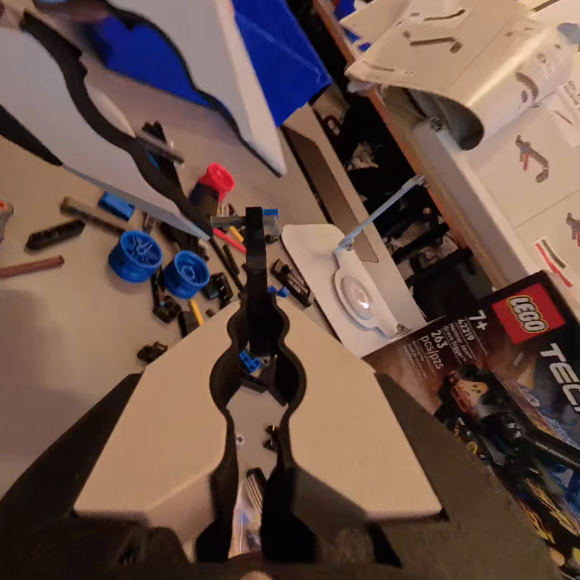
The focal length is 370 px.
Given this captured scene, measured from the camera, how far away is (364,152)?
2.553 m

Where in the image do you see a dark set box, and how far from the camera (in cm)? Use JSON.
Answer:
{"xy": [536, 397], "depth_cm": 24.7}

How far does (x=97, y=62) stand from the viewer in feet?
1.193

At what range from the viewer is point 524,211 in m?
0.365

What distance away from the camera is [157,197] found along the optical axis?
15.3 centimetres

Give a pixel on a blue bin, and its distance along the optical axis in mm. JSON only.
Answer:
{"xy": [262, 37], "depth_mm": 415}

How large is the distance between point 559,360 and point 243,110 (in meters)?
0.235

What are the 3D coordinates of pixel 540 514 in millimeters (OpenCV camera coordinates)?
(161, 148, 240)

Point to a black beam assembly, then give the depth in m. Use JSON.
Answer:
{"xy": [255, 268], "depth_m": 0.143}

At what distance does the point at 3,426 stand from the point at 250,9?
63.2 centimetres

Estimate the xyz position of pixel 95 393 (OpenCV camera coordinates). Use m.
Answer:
(-0.109, 0.059, 0.193)

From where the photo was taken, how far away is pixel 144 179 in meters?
0.148

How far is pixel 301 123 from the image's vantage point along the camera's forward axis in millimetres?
706

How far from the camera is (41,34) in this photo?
0.123m

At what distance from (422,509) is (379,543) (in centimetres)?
1.0

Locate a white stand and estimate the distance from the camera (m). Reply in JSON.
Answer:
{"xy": [358, 287], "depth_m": 0.491}

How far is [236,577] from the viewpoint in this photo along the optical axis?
0.046m

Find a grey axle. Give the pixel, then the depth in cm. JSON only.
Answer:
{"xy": [229, 221], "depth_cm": 18.4}

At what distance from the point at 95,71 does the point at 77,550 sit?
410 mm
